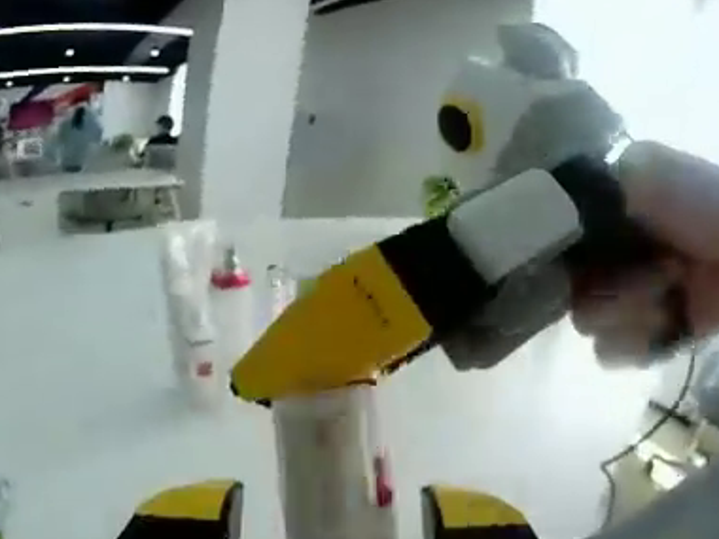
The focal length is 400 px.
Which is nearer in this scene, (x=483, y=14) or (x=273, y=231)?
(x=273, y=231)

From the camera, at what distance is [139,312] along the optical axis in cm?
54.6

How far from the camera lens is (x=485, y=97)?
142 millimetres

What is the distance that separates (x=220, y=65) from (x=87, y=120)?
2.128m

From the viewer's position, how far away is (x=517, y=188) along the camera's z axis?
92 millimetres

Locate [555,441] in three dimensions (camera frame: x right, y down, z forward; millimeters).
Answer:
(226, 189, 386)

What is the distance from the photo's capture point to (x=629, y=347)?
0.441 ft

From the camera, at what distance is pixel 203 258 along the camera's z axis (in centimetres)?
36.0

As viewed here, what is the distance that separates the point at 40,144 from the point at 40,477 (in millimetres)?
5096

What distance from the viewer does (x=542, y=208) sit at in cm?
9.0

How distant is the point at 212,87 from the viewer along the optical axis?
2342 mm

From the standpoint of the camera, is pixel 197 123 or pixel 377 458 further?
pixel 197 123

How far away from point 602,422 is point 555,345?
0.231 meters

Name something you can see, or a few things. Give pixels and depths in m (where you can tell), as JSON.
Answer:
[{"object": "red band", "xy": [231, 280]}, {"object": "clear plastic bottle", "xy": [335, 530]}, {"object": "white tube", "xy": [193, 312], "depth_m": 0.342}, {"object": "white table", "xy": [70, 398], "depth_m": 0.332}]

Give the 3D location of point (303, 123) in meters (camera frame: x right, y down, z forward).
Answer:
(-0.510, -1.385, 3.592)

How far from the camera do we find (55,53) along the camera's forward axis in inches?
147.22

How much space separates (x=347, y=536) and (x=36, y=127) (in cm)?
536.1

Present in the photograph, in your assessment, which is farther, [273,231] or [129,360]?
[273,231]
